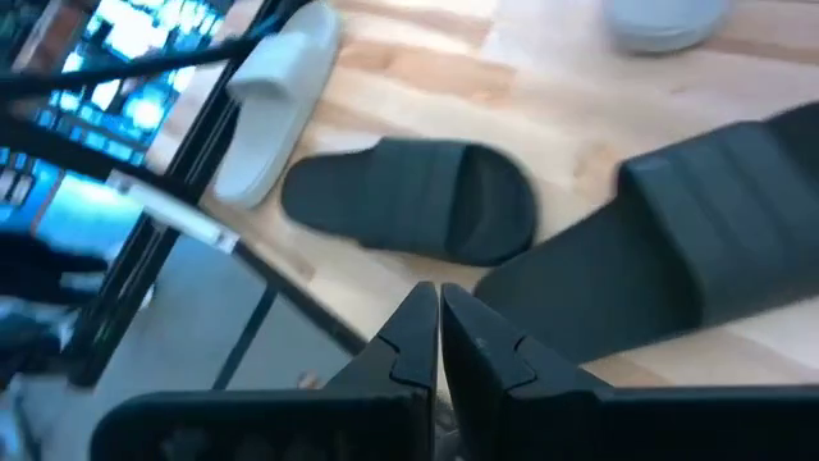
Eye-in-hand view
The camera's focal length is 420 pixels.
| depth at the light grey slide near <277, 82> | 44.0 cm |
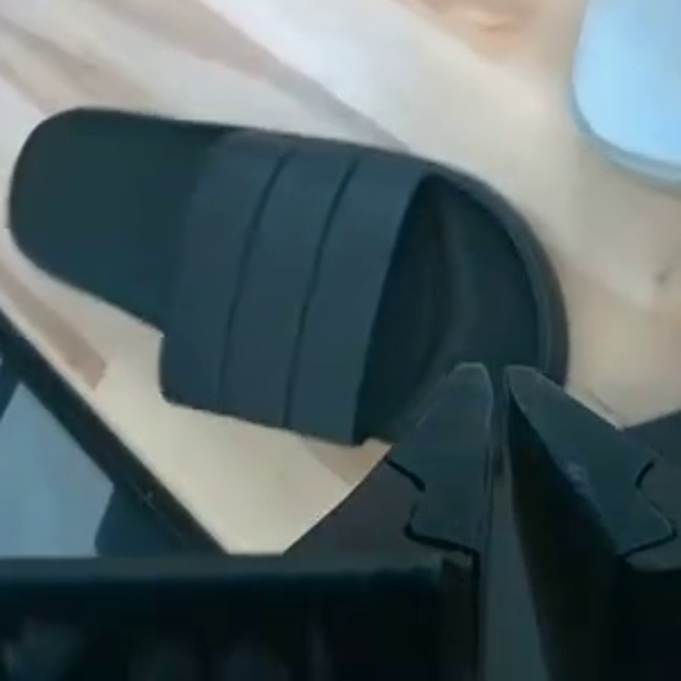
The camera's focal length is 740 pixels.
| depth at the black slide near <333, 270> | 23.9 cm |
